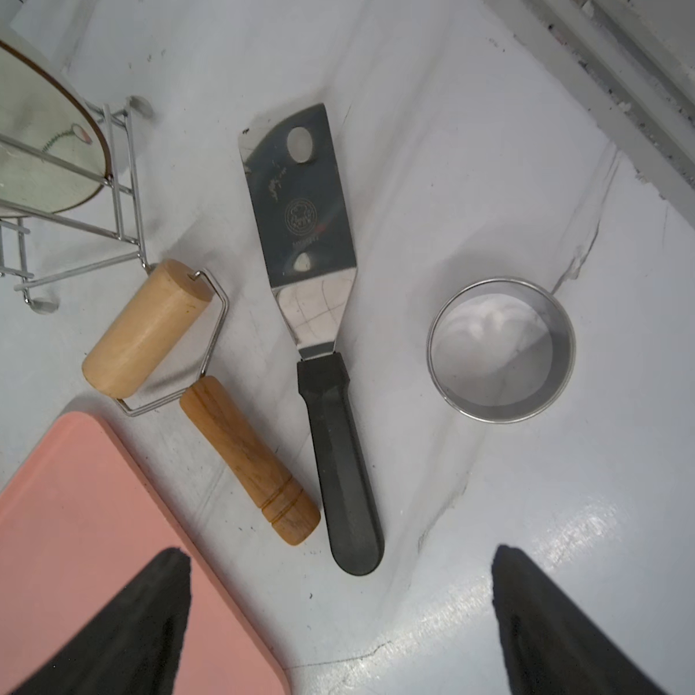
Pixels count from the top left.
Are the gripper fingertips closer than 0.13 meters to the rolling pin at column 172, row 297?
no

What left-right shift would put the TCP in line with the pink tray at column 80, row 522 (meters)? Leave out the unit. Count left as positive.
0.211

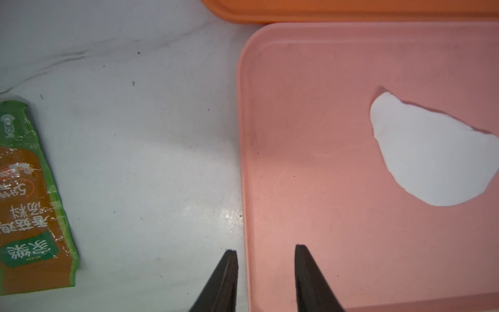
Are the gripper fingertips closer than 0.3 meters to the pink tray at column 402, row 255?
yes

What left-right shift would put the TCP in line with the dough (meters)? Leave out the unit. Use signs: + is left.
-0.174

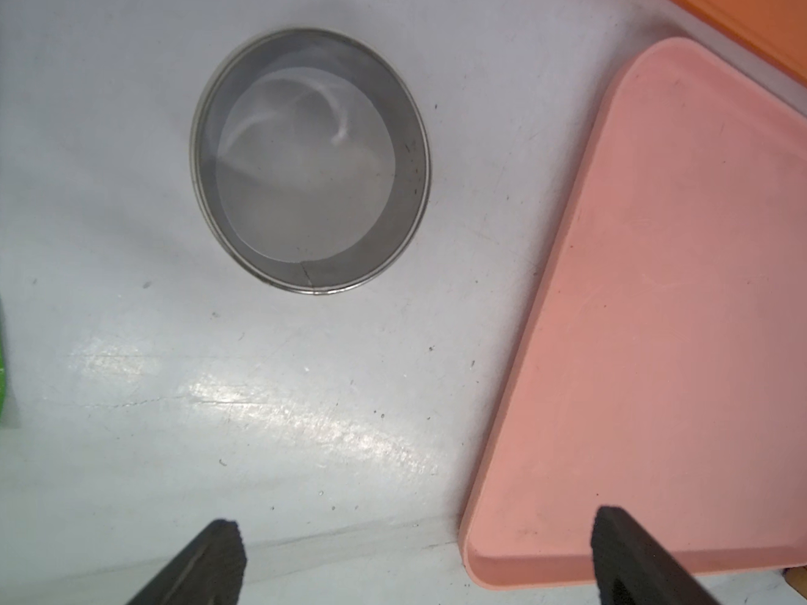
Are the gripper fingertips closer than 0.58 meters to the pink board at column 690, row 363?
yes

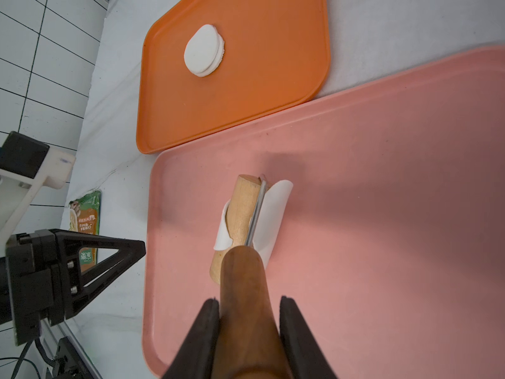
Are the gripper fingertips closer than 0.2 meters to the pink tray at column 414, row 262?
yes

